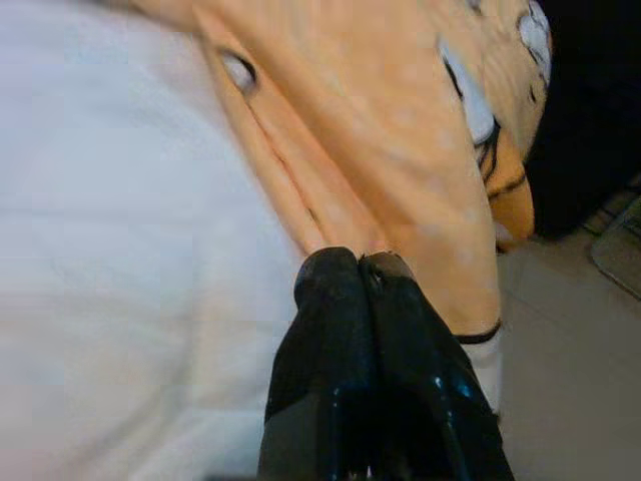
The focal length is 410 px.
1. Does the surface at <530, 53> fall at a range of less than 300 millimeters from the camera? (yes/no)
No
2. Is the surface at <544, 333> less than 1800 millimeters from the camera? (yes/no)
Yes
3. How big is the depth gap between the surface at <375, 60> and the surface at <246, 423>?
About 65 millimeters
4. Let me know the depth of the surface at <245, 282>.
About 191 millimeters
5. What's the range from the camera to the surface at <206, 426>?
About 166 millimeters
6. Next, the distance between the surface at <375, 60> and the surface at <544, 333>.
About 896 millimeters
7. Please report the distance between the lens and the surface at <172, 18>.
About 292 millimeters
